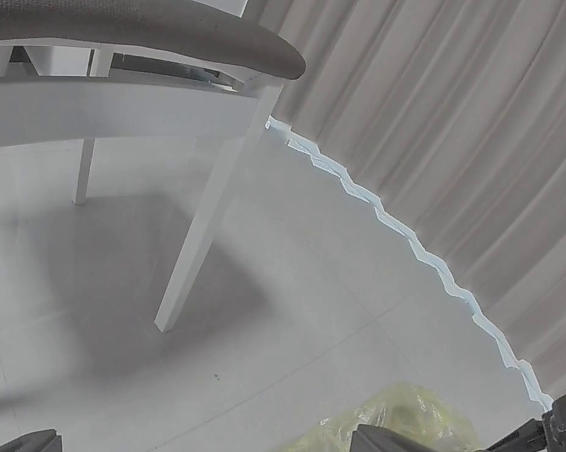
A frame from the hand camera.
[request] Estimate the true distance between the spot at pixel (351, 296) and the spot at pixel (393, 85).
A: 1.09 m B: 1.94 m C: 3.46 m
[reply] A
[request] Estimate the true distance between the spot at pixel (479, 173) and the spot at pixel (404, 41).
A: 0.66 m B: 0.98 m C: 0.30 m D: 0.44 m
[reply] A
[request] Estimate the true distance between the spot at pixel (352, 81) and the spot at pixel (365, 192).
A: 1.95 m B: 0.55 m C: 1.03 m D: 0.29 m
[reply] B
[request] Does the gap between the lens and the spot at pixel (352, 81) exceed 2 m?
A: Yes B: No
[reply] B
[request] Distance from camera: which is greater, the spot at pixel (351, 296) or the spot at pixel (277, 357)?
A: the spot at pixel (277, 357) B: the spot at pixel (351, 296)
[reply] B
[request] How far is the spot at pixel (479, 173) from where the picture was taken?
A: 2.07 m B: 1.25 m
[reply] B
